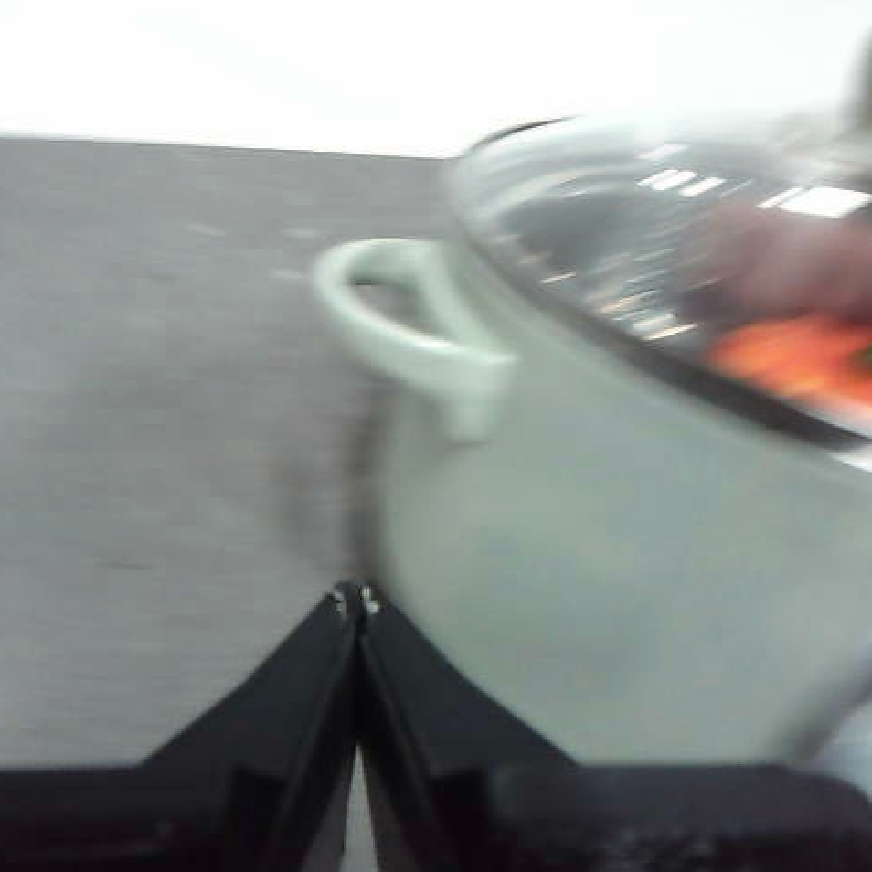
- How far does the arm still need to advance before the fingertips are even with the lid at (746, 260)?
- 0.217m
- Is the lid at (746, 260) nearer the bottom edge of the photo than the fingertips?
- No
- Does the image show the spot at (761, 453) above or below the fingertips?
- Above
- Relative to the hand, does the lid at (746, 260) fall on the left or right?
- Right
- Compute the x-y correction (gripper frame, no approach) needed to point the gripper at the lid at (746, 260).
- 0.154m right, then 0.023m up
